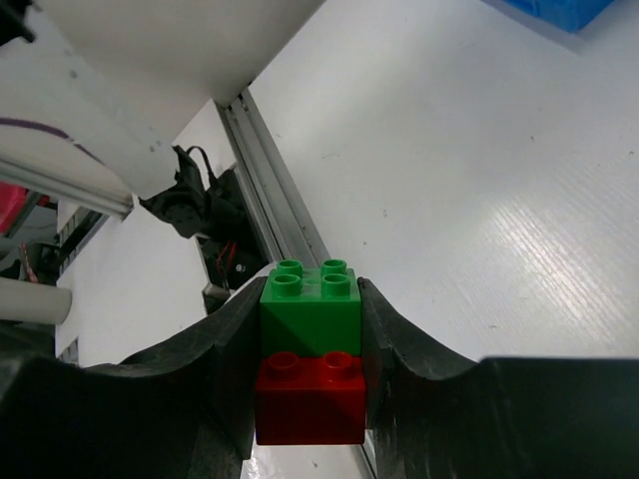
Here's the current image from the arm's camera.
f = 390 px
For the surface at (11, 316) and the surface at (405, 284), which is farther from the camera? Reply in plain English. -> That would be the surface at (11, 316).
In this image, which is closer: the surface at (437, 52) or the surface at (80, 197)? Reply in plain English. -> The surface at (437, 52) is nearer.
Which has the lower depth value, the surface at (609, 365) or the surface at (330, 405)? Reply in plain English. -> The surface at (609, 365) is nearer.
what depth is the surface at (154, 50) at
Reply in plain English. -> 63.3 cm or so.
